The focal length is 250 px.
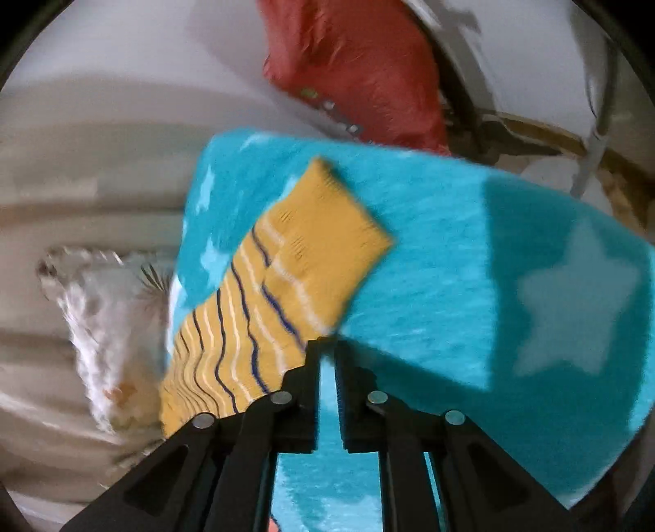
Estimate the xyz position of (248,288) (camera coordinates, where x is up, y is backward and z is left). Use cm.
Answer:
(-0.5, -17.5, 5.4)

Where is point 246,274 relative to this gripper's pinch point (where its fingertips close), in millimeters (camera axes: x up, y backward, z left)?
(41, -49, 58)

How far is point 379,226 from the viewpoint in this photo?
11.2 cm

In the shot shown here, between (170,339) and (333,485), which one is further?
(170,339)

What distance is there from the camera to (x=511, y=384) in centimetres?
6.9

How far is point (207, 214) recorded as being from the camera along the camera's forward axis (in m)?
0.268

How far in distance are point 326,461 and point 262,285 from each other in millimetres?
119

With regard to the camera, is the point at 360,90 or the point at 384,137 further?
the point at 384,137

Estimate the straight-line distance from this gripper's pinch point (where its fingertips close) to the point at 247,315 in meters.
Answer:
0.074

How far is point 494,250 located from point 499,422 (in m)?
0.068

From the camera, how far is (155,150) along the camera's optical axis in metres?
0.306

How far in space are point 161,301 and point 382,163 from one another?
0.456 meters

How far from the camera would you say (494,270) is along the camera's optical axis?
3.03 inches

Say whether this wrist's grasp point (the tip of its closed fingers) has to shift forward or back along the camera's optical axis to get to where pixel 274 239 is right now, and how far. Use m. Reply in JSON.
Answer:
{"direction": "forward", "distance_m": 0.024}

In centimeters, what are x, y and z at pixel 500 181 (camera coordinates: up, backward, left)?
(3.9, -7.5, -6.9)

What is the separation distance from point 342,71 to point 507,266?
13.51 inches

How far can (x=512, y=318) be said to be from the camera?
0.235 ft

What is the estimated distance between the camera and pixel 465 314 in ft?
0.276

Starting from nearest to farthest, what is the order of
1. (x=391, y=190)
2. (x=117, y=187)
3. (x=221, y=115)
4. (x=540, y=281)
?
(x=540, y=281), (x=391, y=190), (x=117, y=187), (x=221, y=115)

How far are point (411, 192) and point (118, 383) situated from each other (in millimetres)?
593

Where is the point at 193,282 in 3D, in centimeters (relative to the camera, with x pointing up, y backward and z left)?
(-0.2, -28.7, 16.5)

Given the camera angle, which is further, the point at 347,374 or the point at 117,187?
the point at 117,187

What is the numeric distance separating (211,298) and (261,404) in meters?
0.178

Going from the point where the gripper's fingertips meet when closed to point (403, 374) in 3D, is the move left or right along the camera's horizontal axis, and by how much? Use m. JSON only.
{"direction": "right", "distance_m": 0.033}

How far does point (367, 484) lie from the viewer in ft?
0.338

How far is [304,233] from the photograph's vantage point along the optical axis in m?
0.136

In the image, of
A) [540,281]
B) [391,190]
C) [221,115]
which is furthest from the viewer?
[221,115]
